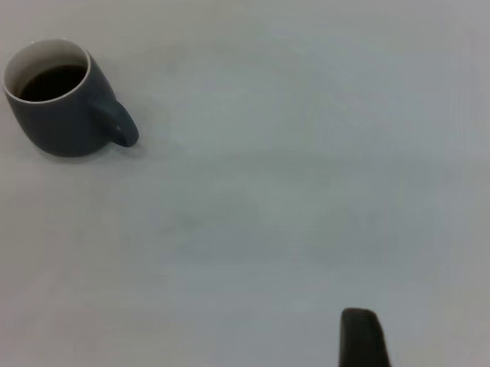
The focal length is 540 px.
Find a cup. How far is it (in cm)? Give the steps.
Pixel: (63, 120)
Edges: (23, 131), (106, 79)
Apparent size = √((106 - 23)² + (131 - 79)²) = 98 px
True size ≈ 9.7 cm
Depth = focal length · true size / apparent size = 540 · 9.7 / 98 = 53.4 cm
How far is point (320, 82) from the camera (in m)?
0.617
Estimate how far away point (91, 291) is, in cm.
49.3
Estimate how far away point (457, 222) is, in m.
0.527
